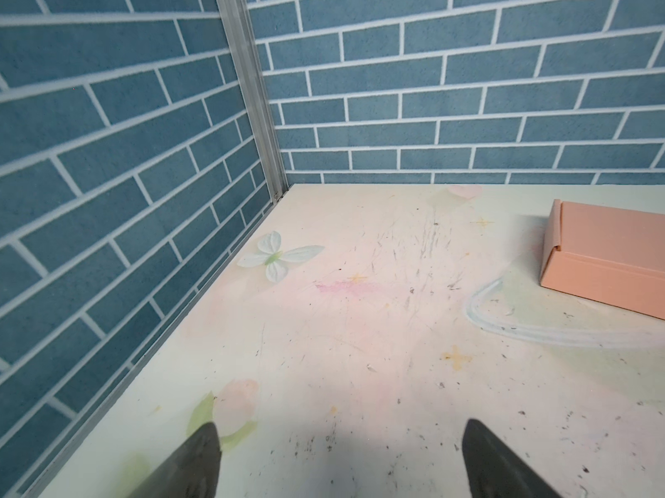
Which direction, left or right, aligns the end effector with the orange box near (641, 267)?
right
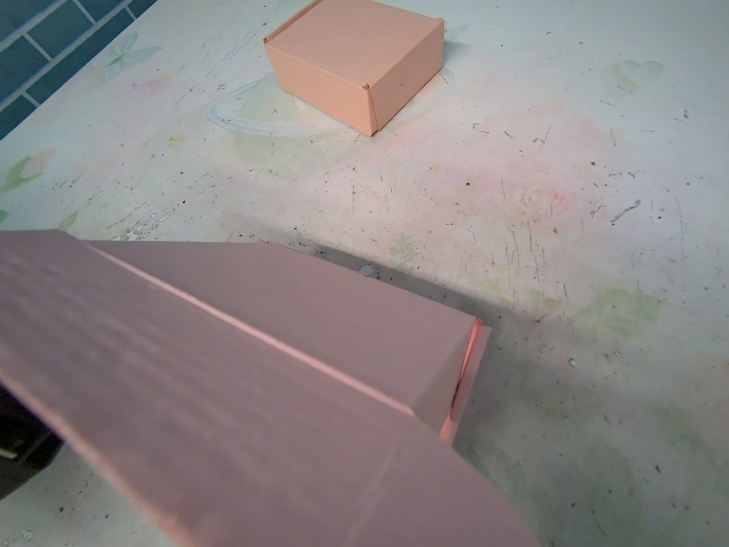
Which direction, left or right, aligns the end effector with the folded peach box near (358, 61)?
left
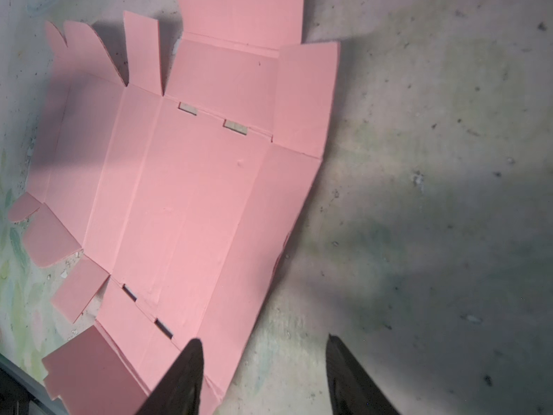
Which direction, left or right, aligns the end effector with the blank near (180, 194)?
left
